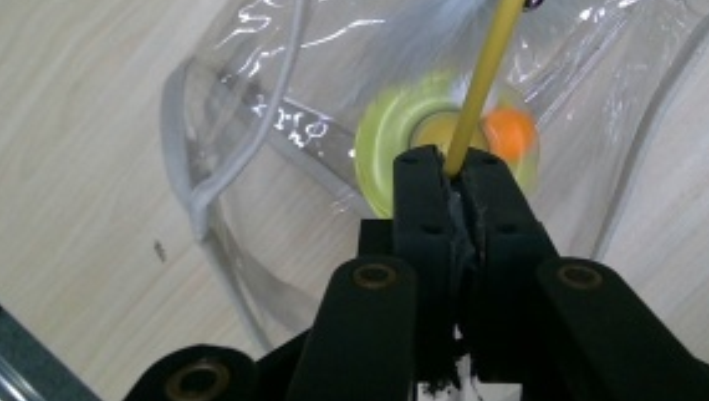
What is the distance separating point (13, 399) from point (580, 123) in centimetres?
124.2

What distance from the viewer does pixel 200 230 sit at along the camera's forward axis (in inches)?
7.50

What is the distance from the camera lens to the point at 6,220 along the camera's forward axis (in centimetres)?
40.0

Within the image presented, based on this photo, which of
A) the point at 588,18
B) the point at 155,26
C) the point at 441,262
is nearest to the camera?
the point at 441,262

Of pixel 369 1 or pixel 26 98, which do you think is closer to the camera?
pixel 369 1

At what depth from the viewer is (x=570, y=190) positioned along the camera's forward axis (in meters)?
0.335

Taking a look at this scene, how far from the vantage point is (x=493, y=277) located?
8.4cm

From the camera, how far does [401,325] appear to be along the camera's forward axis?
0.215 feet

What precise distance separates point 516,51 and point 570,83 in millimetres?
40

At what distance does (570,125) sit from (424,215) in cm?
27.3

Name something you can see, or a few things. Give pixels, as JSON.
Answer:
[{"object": "thin yellow cord", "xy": [506, 16]}]

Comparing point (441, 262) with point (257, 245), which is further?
point (257, 245)

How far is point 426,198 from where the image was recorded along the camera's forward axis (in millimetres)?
102

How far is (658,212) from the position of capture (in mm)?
328

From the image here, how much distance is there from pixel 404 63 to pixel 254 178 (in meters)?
0.124

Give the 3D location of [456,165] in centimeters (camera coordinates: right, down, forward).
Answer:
(2.5, -0.8, 12.9)

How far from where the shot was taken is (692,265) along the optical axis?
0.329 meters

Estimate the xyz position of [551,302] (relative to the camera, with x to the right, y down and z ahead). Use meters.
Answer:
(0.026, 0.013, 0.070)
